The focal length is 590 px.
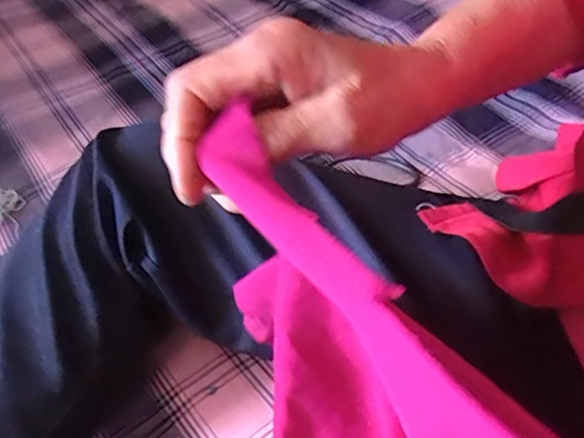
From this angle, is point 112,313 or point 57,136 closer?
point 112,313

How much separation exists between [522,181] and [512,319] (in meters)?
0.101

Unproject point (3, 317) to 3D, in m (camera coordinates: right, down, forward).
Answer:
(-0.198, 0.068, 0.401)

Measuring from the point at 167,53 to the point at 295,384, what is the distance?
617 millimetres

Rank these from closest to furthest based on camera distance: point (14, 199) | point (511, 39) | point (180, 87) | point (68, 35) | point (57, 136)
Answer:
point (180, 87) → point (511, 39) → point (14, 199) → point (57, 136) → point (68, 35)

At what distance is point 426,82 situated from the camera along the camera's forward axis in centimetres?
28.0

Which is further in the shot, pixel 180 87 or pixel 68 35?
pixel 68 35

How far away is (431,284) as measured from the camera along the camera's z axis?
0.396 m

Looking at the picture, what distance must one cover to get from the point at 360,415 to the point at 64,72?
2.146ft

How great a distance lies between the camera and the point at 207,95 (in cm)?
24.8

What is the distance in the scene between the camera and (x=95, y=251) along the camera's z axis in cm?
41.3

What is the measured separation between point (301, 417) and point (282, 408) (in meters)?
0.015

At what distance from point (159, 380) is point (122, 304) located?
0.087m

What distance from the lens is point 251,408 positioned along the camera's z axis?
17.96 inches

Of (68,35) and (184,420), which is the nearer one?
(184,420)

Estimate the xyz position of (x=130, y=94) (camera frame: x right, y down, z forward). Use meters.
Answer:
(-0.211, -0.162, 0.770)

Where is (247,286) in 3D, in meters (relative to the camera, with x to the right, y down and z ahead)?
(-0.028, 0.043, 0.377)

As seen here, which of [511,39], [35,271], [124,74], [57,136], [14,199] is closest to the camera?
[511,39]

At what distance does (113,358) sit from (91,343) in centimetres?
2.1

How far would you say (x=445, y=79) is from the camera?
29.0cm

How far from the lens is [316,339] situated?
0.329 m

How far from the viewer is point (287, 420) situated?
1.166 feet

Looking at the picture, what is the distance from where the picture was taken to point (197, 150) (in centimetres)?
25.0
